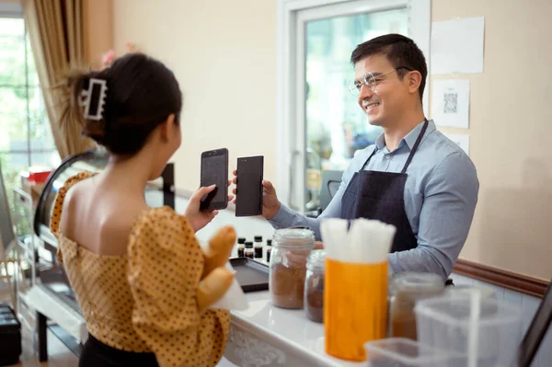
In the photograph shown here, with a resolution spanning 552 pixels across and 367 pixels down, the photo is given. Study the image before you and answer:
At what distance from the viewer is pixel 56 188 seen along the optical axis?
4.25 meters

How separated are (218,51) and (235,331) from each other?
3304mm

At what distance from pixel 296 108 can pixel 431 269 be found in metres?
2.41

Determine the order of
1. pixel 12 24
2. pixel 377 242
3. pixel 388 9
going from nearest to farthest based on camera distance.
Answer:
1. pixel 377 242
2. pixel 388 9
3. pixel 12 24

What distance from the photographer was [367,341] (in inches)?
58.7

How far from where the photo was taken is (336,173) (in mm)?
3410

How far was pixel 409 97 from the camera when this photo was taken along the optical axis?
236cm

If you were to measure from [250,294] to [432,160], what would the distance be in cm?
73

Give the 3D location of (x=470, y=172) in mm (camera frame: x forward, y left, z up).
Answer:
(2174, -616, 35)

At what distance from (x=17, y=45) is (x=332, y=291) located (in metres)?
5.16

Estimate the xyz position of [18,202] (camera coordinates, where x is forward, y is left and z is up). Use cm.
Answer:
(507, 190, -14)

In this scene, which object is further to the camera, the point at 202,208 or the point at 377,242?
the point at 202,208

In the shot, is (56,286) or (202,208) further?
(56,286)

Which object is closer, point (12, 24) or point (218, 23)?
point (218, 23)

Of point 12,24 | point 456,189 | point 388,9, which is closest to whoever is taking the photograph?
point 456,189

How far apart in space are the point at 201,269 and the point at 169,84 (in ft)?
1.49

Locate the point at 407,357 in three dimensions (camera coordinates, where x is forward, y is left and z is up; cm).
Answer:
(140, -27, -36)

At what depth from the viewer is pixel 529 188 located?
2.85m

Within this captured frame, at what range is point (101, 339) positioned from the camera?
5.64ft

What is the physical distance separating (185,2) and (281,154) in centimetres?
163

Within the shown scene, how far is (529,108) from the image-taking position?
2.83 meters

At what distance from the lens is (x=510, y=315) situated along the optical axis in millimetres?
1396

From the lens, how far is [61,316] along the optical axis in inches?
151
